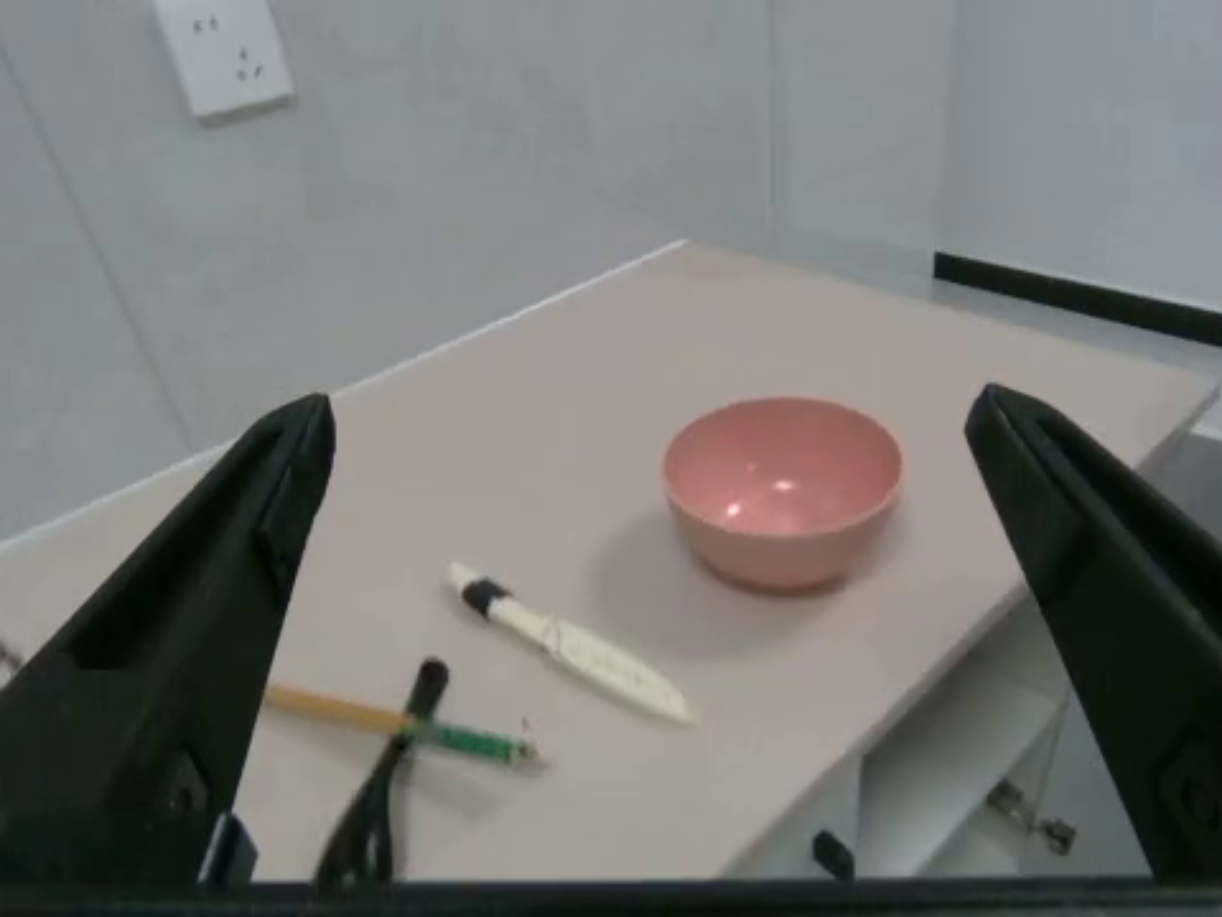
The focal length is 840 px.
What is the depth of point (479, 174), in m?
0.839
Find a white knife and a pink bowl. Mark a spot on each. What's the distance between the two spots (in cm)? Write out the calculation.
White knife: at (609, 666), depth ≈ 47.8 cm
Pink bowl: at (780, 462), depth ≈ 58.1 cm
Gap across the image ≈ 16.8 cm
Depth gap = 58.1 - 47.8 = 10.3 cm
Straight-line distance = sqrt(gap across the image^2 + depth gap^2) = sqrt(16.8^2 + 10.3^2) = 19.7 cm
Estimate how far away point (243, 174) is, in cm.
69.3
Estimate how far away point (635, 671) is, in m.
0.472
